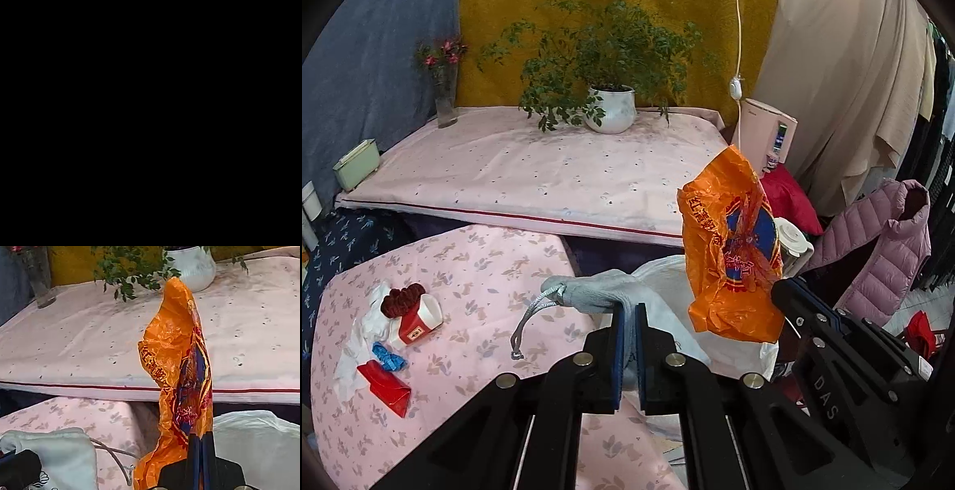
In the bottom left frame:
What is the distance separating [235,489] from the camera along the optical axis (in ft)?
0.247

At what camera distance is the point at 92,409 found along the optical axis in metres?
0.493

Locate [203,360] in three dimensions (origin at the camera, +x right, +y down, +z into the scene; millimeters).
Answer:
(30, -4, 146)

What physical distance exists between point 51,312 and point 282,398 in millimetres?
940

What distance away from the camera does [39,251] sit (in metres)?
1.060

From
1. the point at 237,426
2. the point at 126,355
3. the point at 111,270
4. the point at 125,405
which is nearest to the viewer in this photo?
the point at 237,426

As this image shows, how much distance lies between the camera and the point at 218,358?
0.446m

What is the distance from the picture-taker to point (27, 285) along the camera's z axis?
4.090 ft

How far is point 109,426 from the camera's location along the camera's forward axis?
437 millimetres

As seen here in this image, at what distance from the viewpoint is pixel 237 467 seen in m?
0.092

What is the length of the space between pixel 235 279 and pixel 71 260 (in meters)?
0.807

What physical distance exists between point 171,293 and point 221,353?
0.304 metres

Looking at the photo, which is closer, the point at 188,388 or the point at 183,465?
the point at 183,465

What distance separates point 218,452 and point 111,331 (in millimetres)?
423

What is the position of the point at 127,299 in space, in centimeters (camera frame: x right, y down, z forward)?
(-7.8, -21.9, 83.2)

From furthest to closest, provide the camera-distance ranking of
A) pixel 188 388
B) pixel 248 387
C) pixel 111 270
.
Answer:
pixel 111 270 → pixel 248 387 → pixel 188 388

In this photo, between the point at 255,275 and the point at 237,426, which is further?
the point at 255,275

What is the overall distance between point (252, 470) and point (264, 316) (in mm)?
335

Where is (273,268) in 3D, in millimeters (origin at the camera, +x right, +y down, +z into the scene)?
(388, -332, 743)

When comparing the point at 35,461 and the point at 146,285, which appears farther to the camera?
the point at 146,285

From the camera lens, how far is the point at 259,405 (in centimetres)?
37.5

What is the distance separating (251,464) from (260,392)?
0.117 metres

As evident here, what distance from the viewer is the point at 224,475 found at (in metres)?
0.088
